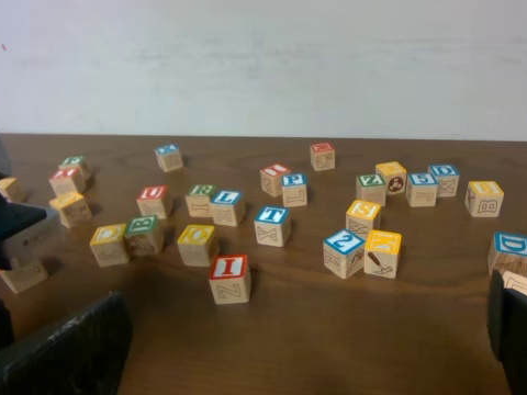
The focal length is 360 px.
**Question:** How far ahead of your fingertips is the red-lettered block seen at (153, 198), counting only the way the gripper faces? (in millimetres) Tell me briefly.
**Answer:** Approximately 305 millimeters.

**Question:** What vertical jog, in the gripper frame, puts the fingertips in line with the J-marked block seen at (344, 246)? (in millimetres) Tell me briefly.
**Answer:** Go 105 millimeters down.

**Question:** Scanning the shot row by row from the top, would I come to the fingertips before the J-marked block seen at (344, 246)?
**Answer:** No.

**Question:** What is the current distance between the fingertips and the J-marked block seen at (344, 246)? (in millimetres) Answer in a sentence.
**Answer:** The fingertips are 232 millimeters from the J-marked block seen at (344, 246).

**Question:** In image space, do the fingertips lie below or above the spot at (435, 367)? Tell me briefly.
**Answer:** The fingertips appear above the spot at (435, 367) in the image.

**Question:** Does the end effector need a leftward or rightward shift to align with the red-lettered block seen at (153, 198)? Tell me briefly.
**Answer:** Should be left.

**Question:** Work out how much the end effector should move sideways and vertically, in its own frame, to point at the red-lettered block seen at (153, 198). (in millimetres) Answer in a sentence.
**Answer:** The gripper should go 183 millimeters to the left and 104 millimeters down.

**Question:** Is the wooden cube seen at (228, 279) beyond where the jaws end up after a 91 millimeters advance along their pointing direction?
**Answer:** yes

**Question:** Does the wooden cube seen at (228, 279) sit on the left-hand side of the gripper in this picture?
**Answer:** yes

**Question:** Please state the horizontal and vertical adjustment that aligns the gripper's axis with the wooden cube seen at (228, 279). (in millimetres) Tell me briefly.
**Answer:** Go 67 millimeters to the left and 117 millimeters down.

